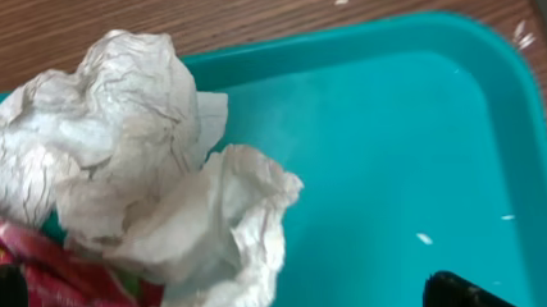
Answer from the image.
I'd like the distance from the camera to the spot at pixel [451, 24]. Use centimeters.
19.5 cm.
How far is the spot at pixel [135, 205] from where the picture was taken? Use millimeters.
153 mm.
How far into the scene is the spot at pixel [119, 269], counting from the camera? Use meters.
0.146 m.
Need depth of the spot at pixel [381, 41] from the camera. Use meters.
0.199 m.
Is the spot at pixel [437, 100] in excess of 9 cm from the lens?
Yes.
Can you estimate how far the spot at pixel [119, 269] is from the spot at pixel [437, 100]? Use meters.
0.161 m.
